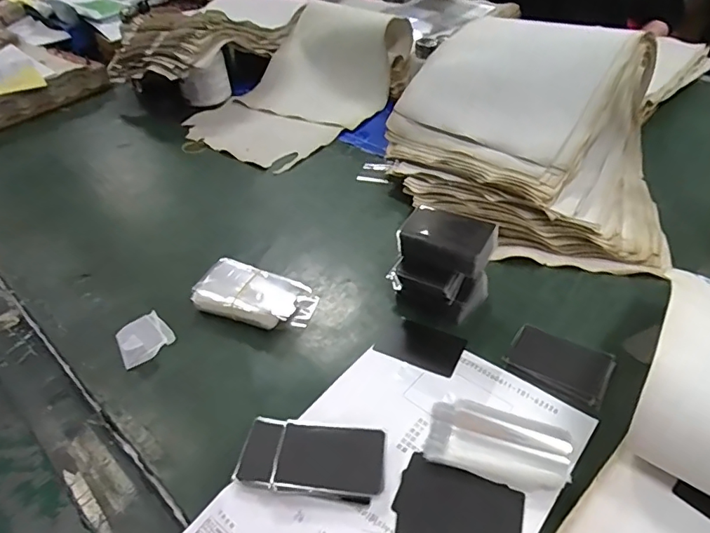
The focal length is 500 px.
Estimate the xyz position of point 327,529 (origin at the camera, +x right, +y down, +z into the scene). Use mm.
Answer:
(-21, 201, 384)

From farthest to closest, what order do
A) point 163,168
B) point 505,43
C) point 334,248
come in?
point 163,168, point 505,43, point 334,248

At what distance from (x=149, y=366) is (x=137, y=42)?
83.1cm

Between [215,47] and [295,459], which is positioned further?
[215,47]

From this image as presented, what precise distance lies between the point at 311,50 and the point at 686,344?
0.937m

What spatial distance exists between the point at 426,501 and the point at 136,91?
40.13 inches

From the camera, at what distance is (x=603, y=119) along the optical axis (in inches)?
25.67

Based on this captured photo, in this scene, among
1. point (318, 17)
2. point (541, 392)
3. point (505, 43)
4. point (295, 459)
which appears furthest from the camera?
point (318, 17)

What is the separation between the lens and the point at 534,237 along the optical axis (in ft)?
2.008

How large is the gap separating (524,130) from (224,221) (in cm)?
44.6

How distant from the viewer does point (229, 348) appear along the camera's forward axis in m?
0.527

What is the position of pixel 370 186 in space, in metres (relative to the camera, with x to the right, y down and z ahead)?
(0.023, -0.122, 0.767)

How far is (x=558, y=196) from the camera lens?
2.048 feet

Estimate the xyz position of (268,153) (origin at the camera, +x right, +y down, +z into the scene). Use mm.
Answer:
(-142, -185, 826)

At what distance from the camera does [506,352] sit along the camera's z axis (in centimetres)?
50.1

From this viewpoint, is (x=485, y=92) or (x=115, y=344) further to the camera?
(x=485, y=92)

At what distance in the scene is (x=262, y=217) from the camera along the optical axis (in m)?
0.701

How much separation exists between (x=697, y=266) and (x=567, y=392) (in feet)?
0.867

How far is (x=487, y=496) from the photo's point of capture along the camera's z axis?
396mm

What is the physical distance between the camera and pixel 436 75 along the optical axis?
2.421 ft

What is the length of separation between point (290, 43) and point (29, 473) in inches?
48.72

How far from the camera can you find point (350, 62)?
1.049 m

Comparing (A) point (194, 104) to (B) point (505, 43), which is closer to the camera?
(B) point (505, 43)
